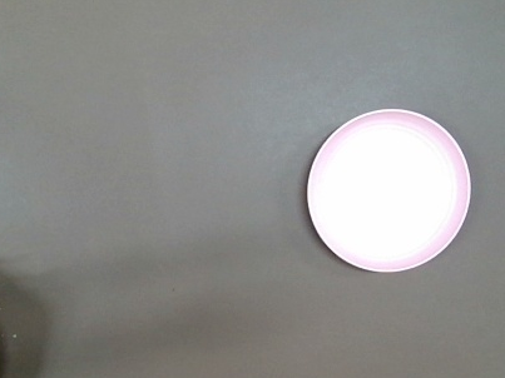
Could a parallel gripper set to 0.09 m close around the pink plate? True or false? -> False
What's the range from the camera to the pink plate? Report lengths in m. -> About 0.595 m
